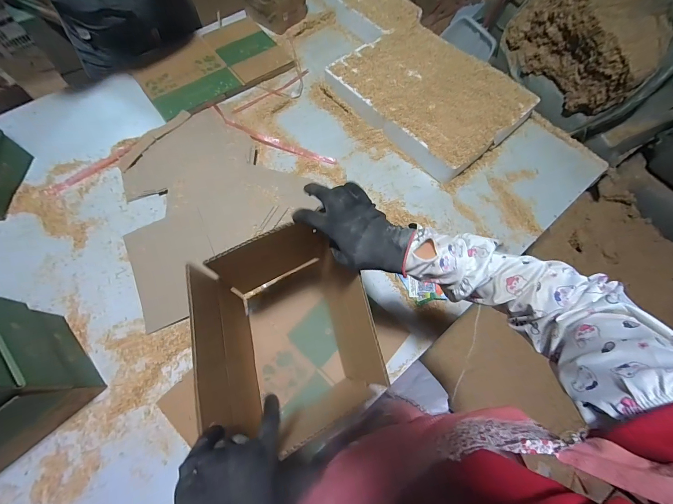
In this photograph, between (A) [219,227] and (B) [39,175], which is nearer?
(A) [219,227]

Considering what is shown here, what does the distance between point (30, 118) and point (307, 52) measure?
826mm

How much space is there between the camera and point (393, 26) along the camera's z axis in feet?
3.035

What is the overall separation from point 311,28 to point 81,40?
736mm

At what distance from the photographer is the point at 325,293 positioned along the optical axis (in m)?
0.632

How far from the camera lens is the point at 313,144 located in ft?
2.693

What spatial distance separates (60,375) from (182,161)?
0.514 m

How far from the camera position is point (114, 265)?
668 mm

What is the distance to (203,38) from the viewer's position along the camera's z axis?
3.198 feet

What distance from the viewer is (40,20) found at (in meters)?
1.034

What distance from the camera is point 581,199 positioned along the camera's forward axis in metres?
1.513

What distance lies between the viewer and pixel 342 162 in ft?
2.632

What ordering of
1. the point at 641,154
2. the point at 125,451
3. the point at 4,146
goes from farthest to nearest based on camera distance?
1. the point at 641,154
2. the point at 4,146
3. the point at 125,451

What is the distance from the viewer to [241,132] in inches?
31.53

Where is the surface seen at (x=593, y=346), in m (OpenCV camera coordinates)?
(0.218, 0.080, 0.249)

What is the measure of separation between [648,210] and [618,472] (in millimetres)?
2077

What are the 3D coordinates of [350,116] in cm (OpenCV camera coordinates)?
(4.2, -39.7, 86.1)

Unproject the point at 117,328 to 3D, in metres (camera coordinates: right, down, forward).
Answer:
(-0.457, 0.161, 0.615)

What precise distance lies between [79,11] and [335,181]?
0.884 metres

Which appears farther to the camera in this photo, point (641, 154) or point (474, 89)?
point (641, 154)

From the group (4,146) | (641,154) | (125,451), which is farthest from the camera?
(641,154)

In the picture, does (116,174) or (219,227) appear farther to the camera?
(116,174)

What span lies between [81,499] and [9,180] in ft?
2.434
